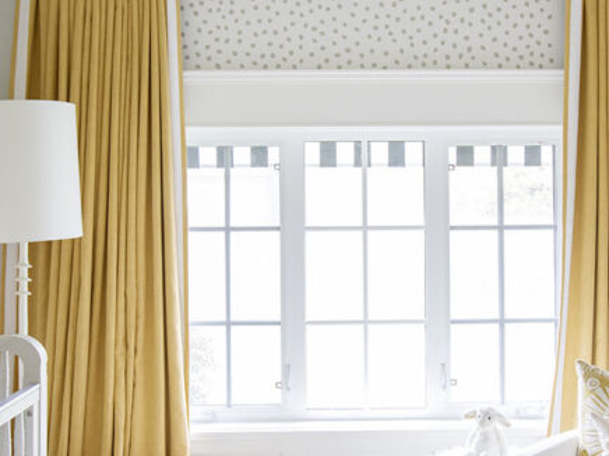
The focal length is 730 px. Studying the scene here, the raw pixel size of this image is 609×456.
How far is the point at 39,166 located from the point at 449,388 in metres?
1.86

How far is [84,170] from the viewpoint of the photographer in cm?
298

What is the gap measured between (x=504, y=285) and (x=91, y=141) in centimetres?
181

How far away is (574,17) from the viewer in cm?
287

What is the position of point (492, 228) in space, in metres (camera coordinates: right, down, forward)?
(0.83, 0.00, 3.14)

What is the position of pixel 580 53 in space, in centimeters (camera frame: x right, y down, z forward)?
(114, -72, 289)

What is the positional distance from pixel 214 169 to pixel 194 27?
0.60 meters

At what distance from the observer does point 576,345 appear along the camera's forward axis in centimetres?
291

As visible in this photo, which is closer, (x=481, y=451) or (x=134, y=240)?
(x=481, y=451)

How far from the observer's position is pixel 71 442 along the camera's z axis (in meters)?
2.97

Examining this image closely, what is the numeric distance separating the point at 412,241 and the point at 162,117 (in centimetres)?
117

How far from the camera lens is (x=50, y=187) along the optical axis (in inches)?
98.0

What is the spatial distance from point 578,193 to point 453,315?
0.75 meters

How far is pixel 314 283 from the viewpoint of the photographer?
3196 millimetres

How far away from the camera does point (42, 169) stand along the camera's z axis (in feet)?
8.11

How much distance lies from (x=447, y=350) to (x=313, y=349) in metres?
0.58

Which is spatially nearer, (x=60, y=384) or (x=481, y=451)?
(x=481, y=451)

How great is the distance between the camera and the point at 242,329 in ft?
10.5

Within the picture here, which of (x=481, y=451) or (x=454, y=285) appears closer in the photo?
(x=481, y=451)

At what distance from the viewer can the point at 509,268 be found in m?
3.14

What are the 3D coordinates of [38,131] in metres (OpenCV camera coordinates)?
(-0.85, -0.32, 2.46)
